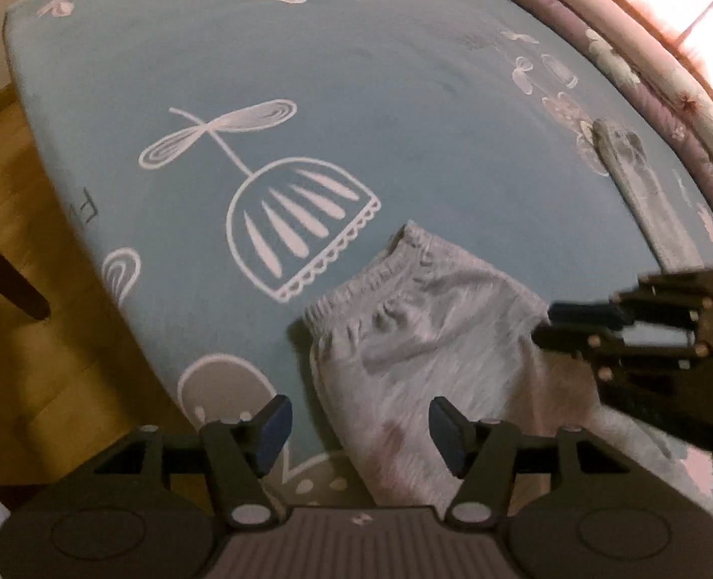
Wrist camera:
Between the blue bed sheet near 365,126 and point 322,336, the distance is 155 millimeters.
In this image, the depth of point 641,398 is roughly 145 millimeters.
Along the camera's viewing axis, point 647,182 is 396 millimeters out.
Given the blue bed sheet near 365,126 and point 379,10, the farther one from the lens is point 379,10.
